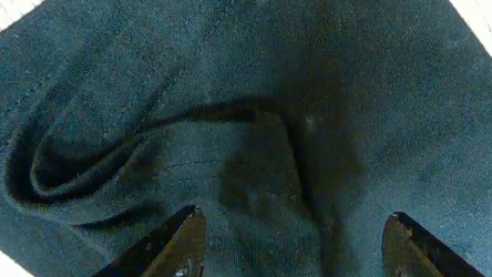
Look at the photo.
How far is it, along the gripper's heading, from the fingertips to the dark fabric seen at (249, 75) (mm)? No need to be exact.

33

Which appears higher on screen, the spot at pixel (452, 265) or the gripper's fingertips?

the gripper's fingertips

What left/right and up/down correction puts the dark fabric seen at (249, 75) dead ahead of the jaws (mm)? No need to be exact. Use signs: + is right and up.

[-14, +29]

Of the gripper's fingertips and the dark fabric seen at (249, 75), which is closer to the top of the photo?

the dark fabric seen at (249, 75)

